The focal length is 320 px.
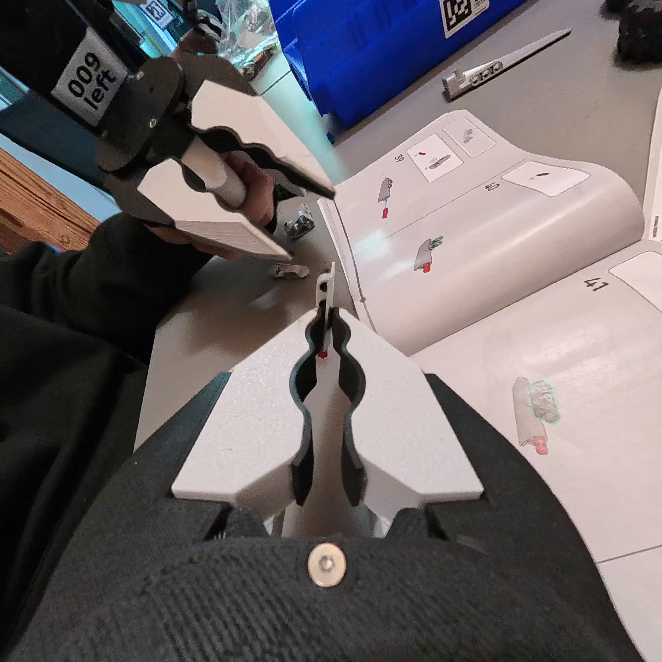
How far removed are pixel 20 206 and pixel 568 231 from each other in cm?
87.6

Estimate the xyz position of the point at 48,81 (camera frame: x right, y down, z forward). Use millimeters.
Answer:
(-142, -126, 165)

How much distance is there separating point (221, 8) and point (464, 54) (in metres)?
0.594

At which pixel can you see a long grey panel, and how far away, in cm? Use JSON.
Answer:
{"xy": [504, 63], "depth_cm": 25.6}

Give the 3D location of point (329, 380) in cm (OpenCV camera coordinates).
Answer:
(0.0, 2.9, 18.8)

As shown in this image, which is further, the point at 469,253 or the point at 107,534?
the point at 469,253

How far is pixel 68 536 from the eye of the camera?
8.91 inches

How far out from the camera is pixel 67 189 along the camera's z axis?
286.4 centimetres

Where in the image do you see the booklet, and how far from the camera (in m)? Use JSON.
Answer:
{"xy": [483, 213], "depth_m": 0.175}

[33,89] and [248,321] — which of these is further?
[248,321]

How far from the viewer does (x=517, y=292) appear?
0.154 meters

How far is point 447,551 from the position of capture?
51 millimetres

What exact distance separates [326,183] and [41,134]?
4.507 ft

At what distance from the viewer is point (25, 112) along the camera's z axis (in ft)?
3.425

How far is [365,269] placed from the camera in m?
0.203

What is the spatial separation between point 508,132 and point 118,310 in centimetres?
36.8

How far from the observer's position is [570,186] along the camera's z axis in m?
0.150

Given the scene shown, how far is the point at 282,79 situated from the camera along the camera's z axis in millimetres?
559

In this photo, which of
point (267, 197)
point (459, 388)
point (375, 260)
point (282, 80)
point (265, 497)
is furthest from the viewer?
point (282, 80)
